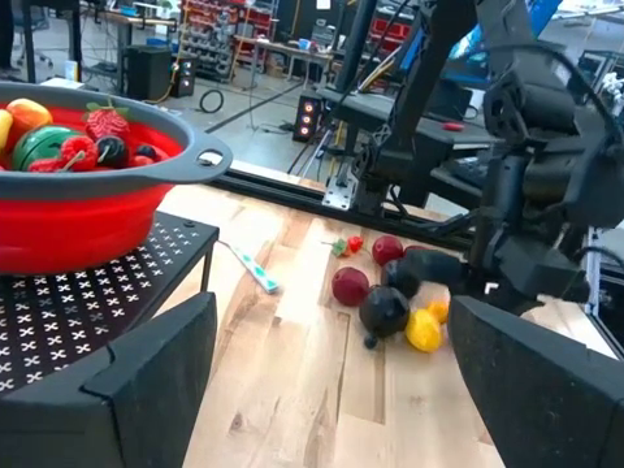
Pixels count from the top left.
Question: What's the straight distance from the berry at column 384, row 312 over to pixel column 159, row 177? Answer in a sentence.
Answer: The estimated distance from pixel column 159, row 177 to the berry at column 384, row 312 is 33.0 centimetres.

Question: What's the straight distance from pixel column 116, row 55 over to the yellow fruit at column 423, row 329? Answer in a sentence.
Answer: The estimated distance from the yellow fruit at column 423, row 329 to pixel column 116, row 55 is 399.7 centimetres.

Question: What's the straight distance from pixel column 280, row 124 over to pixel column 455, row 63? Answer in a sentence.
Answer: The estimated distance from pixel column 455, row 63 to pixel column 280, row 124 is 264.1 centimetres.

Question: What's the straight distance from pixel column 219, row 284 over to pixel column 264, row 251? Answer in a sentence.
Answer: The estimated distance from pixel column 264, row 251 to pixel column 219, row 284 is 9.6 centimetres.

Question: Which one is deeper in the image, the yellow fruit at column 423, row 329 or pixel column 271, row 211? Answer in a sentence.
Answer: Between pixel column 271, row 211 and the yellow fruit at column 423, row 329, the one lying at greater depth is pixel column 271, row 211.

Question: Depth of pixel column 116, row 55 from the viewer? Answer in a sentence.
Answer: From where the picture was taken, pixel column 116, row 55 is about 361.0 centimetres away.

